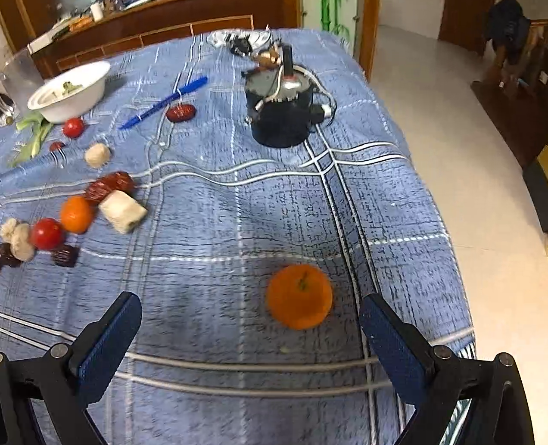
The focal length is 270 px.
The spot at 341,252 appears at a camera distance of 17 cm.
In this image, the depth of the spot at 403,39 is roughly 251 cm.
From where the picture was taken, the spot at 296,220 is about 19 cm away.
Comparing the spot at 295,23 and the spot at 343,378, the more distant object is the spot at 295,23.
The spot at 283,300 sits 13 cm from the camera.
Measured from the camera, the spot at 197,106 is 28 cm away.
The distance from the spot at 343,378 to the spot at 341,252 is 8 cm.
